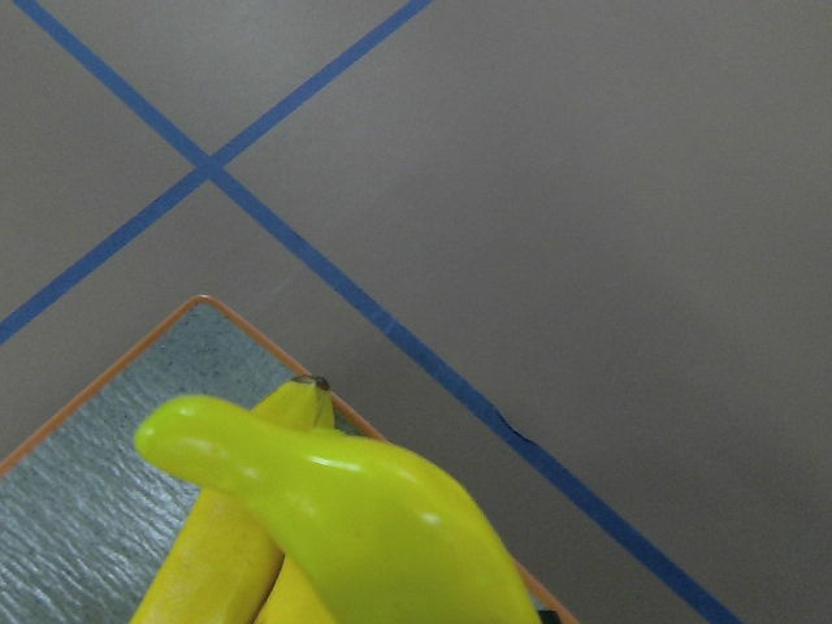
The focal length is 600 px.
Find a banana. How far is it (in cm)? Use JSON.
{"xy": [388, 538], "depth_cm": 11.3}
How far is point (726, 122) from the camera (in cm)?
34.7
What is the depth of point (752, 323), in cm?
30.6
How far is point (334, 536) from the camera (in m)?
0.117
